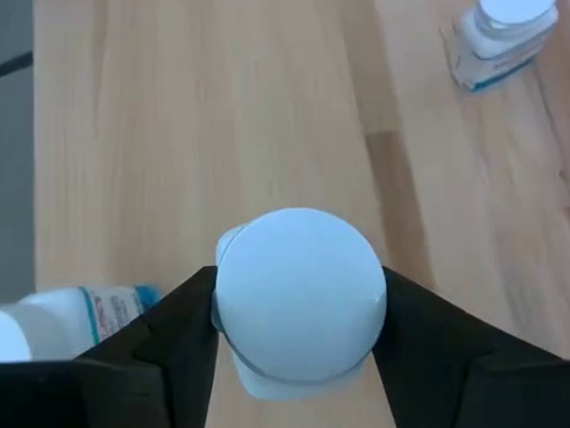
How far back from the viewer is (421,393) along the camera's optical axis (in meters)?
0.07

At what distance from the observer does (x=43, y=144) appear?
236 mm

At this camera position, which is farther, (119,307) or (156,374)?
(119,307)

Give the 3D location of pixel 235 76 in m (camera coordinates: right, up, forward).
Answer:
(-0.026, 0.072, 0.206)

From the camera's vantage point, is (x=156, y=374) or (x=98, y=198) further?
(x=98, y=198)

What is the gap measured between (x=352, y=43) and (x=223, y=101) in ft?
0.63

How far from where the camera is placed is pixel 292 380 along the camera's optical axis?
8.7 cm

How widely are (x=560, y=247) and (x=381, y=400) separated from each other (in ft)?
0.66

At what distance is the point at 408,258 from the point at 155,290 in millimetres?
196

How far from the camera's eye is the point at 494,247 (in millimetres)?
297

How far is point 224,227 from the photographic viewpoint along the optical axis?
0.637 feet

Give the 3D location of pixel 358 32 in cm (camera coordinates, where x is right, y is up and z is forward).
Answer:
(6.3, 15.8, 35.1)

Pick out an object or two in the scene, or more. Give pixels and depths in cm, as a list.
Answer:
- white bottle (299, 292): 9.0 cm

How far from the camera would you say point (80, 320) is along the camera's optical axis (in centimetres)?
14.2

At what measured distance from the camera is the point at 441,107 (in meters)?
0.32

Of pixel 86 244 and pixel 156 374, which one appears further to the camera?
pixel 86 244

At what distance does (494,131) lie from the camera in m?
0.31

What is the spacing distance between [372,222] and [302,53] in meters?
0.09
